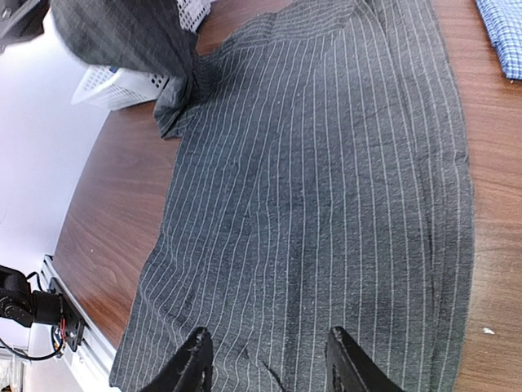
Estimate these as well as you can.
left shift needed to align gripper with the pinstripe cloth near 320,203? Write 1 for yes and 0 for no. 0
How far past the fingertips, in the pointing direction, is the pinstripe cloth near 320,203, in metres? 0.142 metres
